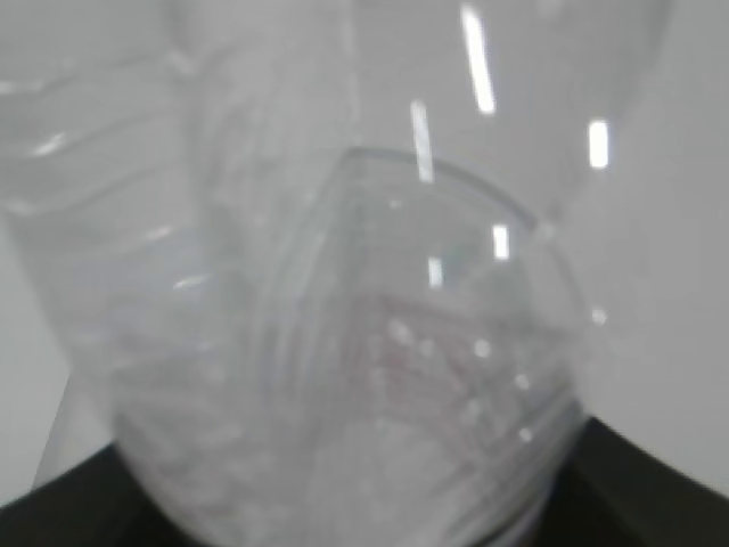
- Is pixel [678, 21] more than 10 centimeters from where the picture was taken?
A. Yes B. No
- A
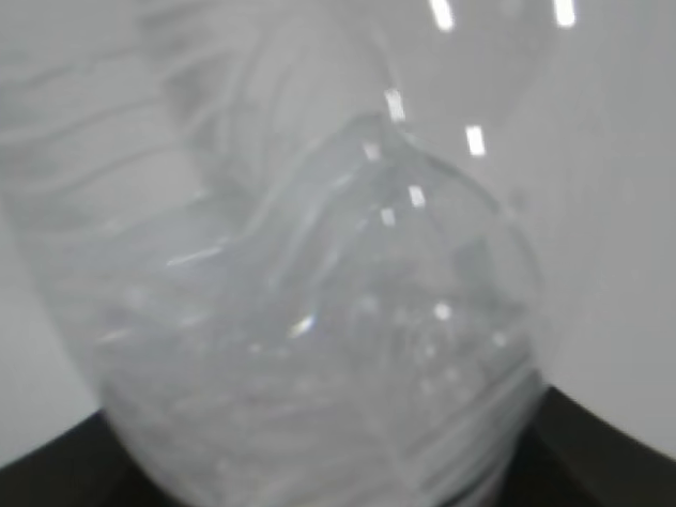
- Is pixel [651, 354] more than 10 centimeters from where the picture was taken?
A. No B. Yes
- B
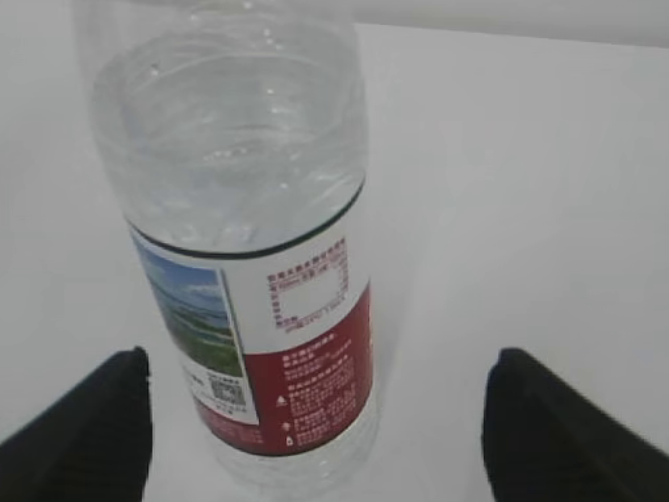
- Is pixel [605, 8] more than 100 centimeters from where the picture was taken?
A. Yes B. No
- B
